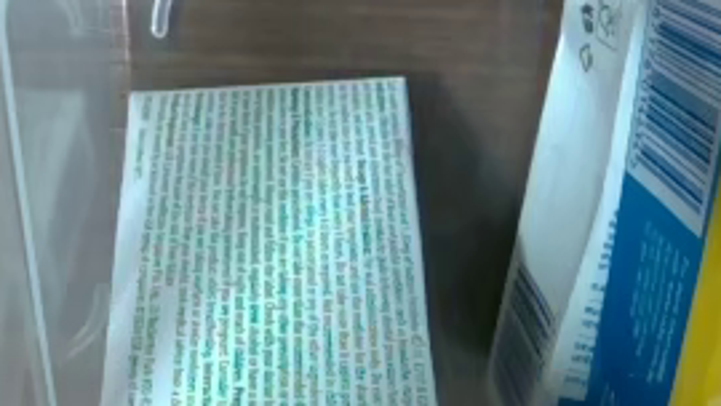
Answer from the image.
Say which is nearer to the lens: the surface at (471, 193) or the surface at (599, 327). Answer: surface at (599, 327)
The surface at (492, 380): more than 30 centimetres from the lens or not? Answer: no
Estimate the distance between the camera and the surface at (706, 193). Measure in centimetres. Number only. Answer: 11.5
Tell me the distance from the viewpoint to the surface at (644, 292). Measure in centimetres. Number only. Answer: 12.9
